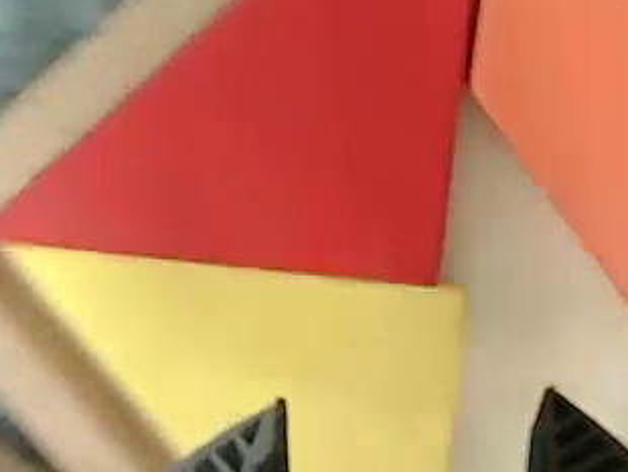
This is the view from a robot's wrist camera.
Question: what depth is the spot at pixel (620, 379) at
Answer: About 13.1 centimeters

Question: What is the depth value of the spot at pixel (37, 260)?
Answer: About 13.2 centimeters

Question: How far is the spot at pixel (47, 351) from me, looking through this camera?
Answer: About 13.4 centimeters

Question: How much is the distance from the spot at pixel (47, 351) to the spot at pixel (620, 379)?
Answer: About 8.3 centimeters

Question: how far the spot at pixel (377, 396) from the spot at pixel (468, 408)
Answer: About 1.5 centimeters

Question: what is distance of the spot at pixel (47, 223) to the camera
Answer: About 13.0 centimeters

